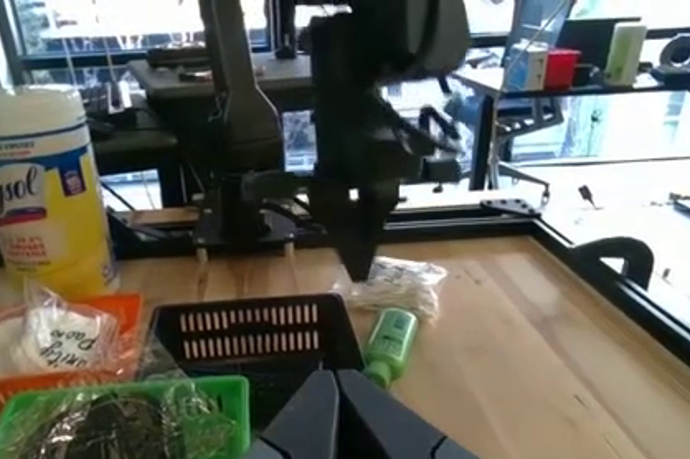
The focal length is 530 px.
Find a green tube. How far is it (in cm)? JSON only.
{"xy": [392, 335], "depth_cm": 44.6}
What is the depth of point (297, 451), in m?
0.069
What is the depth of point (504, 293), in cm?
55.3
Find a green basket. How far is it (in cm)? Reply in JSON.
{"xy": [223, 388], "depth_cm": 34.8}
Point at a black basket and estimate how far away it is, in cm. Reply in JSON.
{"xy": [271, 339], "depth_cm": 45.7}
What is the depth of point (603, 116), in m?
3.364
